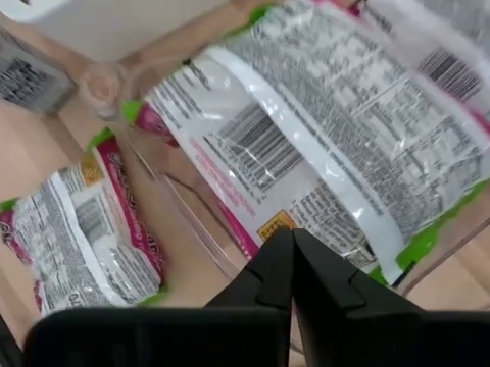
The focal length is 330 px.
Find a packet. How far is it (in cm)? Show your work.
Position in the image: (76, 236)
Opposite edges: (21, 259), (136, 212)
Apparent size = √((136 − 21)² + (259 − 212)²) = 124 px
Real size ≈ 9.2 cm
Depth = focal length × real size ÷ apparent size = 330 × 9.2 ÷ 124 = 24.5 cm
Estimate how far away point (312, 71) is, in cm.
12.7
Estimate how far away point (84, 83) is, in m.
0.23
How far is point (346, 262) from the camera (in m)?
0.08
